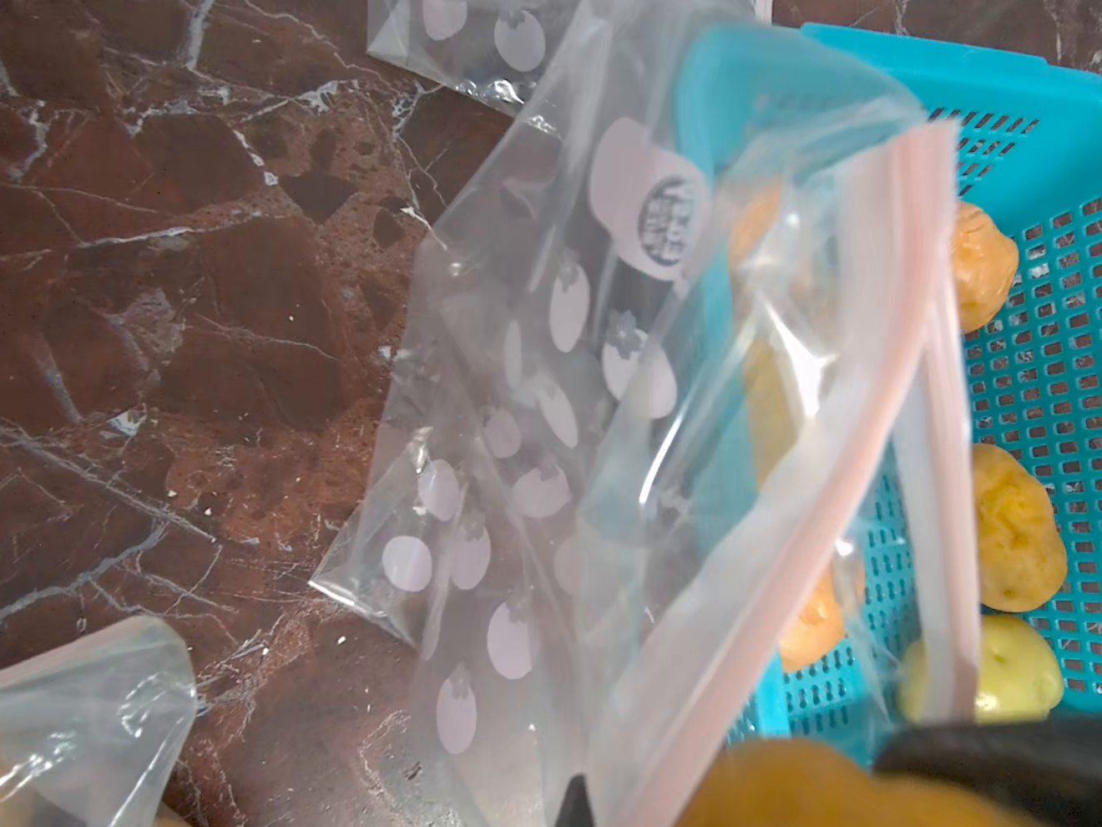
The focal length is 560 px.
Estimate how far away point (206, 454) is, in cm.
24.5
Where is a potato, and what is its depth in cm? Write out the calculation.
Location: (1022, 553)
Edges: (1016, 459), (1026, 610)
Span in the image = √((1026 − 1016)² + (610 − 459)²) = 151 px
Actual span ≈ 7.8 cm
Depth = focal length × actual span ÷ span in the image = 560 × 7.8 ÷ 151 = 28.9 cm
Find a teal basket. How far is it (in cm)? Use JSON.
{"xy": [1077, 372], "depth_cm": 31.0}
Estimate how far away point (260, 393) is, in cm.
25.2
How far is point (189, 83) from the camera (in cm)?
25.3
